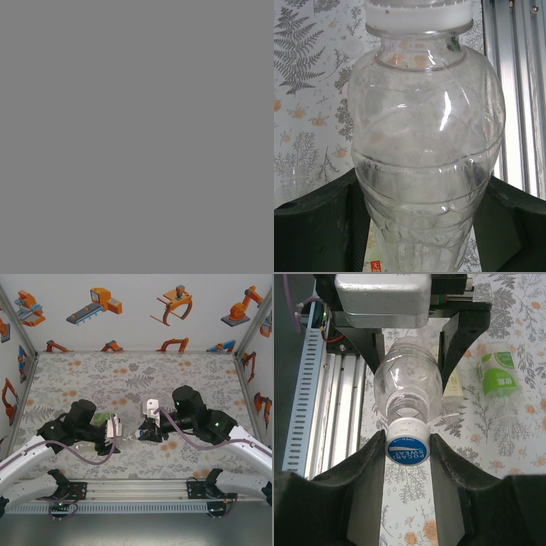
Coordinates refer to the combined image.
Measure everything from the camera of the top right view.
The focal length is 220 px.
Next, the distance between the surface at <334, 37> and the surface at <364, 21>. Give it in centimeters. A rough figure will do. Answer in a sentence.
The surface at <334, 37> and the surface at <364, 21> are 6 cm apart.
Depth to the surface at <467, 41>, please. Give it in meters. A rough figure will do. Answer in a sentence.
Looking through the camera, the surface at <467, 41> is about 0.34 m away.
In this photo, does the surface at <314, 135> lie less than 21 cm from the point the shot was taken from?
nope
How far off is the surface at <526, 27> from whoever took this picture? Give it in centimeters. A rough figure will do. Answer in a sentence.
Looking through the camera, the surface at <526, 27> is about 33 cm away.
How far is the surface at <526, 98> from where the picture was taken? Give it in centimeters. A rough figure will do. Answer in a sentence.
The surface at <526, 98> has a depth from the camera of 32 cm.
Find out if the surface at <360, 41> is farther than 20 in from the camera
nope
